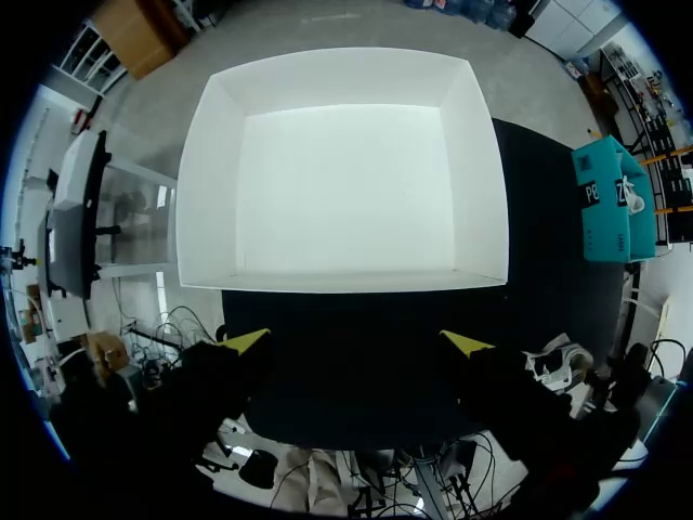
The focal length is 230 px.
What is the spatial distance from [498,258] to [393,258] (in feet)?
0.538

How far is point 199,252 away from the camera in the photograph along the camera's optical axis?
0.253m

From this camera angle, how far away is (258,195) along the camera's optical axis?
0.352 m

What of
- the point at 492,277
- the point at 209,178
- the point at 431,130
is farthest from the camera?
the point at 431,130

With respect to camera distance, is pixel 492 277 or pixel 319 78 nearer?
pixel 492 277

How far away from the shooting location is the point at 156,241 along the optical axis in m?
1.060

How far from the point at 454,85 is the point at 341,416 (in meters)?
0.616

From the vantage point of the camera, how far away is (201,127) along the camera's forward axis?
0.758 feet

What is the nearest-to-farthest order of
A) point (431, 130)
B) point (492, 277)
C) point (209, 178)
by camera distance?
1. point (492, 277)
2. point (209, 178)
3. point (431, 130)

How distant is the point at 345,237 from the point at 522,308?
0.369m

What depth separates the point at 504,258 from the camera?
8.38 inches

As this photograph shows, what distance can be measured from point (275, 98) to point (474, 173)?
0.345 m

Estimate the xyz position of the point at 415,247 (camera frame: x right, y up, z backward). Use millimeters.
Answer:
(100, 12, -349)

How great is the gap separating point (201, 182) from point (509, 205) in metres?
0.510

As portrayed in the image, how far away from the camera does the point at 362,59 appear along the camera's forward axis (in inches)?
9.41

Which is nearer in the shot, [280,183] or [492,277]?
[492,277]

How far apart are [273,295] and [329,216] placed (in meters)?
0.157

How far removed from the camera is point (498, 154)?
0.202m

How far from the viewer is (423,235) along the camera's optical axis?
1.142 ft

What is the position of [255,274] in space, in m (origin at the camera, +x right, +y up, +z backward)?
(-0.156, -0.031, -0.347)

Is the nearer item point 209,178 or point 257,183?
point 209,178

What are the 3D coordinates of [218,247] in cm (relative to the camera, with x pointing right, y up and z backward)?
(-19.9, 1.2, -30.1)

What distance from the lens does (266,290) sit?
220 mm
